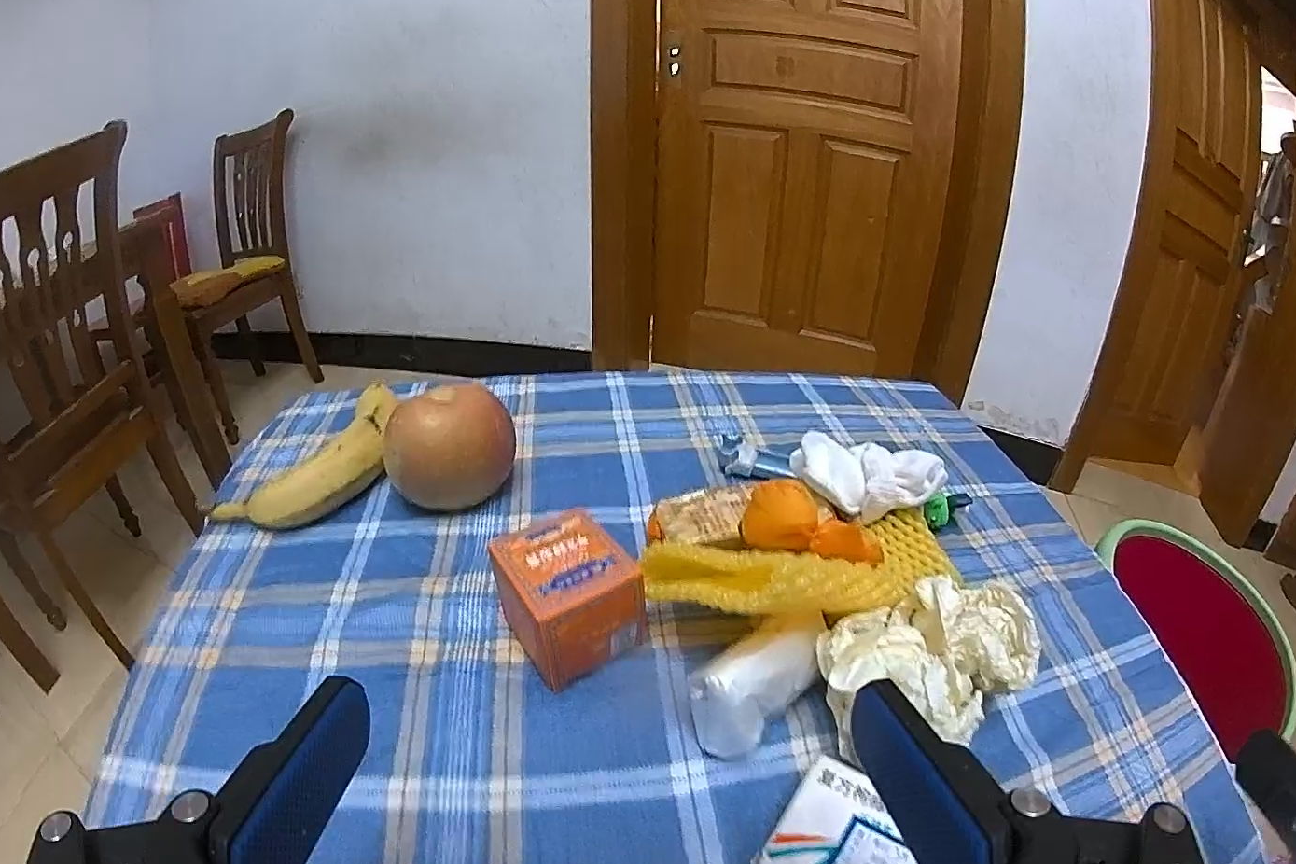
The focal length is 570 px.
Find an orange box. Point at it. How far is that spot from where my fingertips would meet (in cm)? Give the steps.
Where the fingertips would meet: pixel (614, 666), depth ≈ 13.1 cm
Orange box: pixel (566, 583), depth ≈ 20.4 cm
Ahead = object depth - fingertip depth = 20.4 - 13.1 = 7.3 cm
Right of the fingertips ≈ -1.7 cm
Down from the fingertips ≈ -1.1 cm
Total distance = sqrt(ahead^2 + right^2 + down^2) = sqrt(7.3^2 + (-1.7)^2 + (-1.1)^2) = 7.6 cm
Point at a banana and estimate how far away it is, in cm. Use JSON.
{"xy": [328, 478], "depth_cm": 28.7}
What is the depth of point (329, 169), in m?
1.324
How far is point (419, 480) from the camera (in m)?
0.276
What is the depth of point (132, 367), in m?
0.726
